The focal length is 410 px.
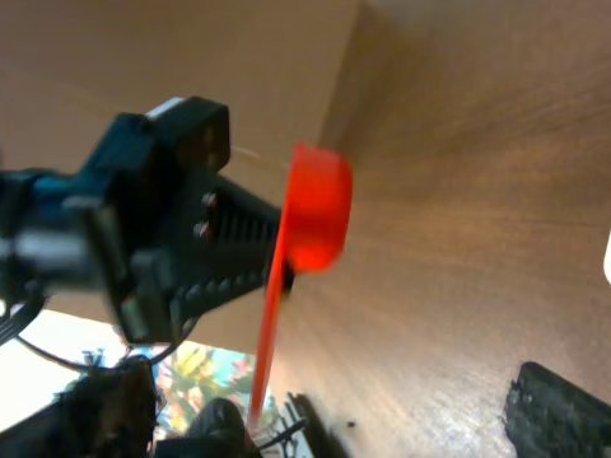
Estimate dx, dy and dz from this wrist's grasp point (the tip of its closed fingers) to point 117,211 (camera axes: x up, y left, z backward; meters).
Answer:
(0.041, 0.078, -0.068)

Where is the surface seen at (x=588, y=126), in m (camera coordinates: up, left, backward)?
(0.061, -0.169, -0.232)

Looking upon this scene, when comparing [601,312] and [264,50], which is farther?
[264,50]

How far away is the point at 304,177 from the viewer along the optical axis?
17.3cm

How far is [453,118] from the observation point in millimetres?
386

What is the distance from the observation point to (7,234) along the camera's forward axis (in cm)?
17.6

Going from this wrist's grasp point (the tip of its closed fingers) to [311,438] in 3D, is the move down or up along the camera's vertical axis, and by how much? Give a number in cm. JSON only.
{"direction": "down", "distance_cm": 19.3}

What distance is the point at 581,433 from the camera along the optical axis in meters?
0.07

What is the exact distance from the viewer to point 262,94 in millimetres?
866

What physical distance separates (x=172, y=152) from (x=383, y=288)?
287 mm

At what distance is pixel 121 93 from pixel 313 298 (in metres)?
0.55

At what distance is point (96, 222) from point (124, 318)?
0.185 ft

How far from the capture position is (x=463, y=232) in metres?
0.32

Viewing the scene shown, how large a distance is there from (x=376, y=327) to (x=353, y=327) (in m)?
0.06

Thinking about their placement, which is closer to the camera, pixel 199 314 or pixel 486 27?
pixel 199 314

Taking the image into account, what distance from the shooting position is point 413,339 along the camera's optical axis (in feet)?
1.13

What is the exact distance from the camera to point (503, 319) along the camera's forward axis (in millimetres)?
255

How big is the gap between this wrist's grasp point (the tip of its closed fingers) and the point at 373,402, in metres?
0.32

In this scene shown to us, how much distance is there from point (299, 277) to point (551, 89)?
1.737 ft

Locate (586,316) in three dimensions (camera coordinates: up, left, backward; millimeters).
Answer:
(-45, -146, -202)

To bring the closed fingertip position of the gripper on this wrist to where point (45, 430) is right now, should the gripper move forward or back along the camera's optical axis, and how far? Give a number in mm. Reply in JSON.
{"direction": "back", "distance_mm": 30}

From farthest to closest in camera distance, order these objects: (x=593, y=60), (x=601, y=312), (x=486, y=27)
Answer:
(x=486, y=27) → (x=593, y=60) → (x=601, y=312)

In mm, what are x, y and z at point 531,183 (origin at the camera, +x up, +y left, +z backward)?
(30, -152, -265)

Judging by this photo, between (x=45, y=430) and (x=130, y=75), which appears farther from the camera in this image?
(x=130, y=75)

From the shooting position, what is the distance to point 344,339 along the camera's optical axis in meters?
0.48

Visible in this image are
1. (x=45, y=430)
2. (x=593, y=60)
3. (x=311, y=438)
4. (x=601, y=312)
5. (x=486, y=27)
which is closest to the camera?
(x=45, y=430)

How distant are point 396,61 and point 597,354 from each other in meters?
0.49
